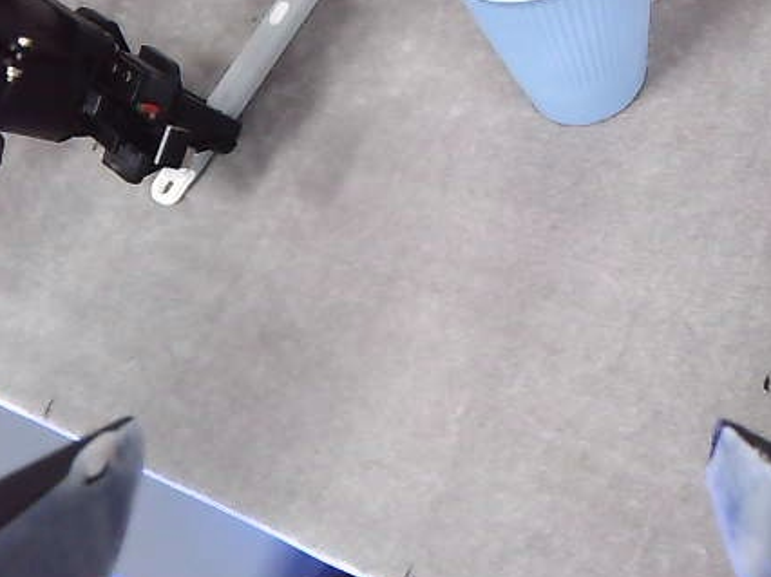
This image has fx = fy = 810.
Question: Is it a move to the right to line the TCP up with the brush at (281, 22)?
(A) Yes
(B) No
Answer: B

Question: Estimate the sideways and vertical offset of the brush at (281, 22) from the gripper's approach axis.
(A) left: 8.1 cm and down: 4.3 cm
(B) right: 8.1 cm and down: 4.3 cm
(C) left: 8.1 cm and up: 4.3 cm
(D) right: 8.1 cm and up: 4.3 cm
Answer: C

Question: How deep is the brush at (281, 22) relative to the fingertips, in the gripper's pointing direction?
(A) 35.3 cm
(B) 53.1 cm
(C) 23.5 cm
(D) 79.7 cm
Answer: A

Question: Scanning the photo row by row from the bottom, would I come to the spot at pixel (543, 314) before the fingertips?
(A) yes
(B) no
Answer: B

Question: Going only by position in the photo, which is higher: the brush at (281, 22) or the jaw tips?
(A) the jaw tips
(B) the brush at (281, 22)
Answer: B

